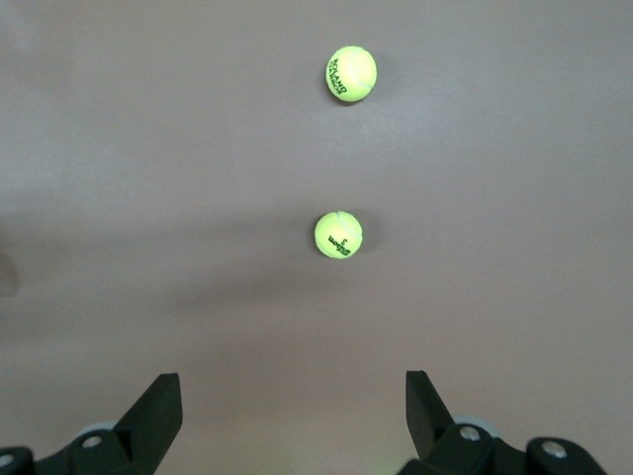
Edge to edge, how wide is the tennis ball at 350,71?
around 6.8 cm

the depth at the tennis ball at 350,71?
around 48.6 cm

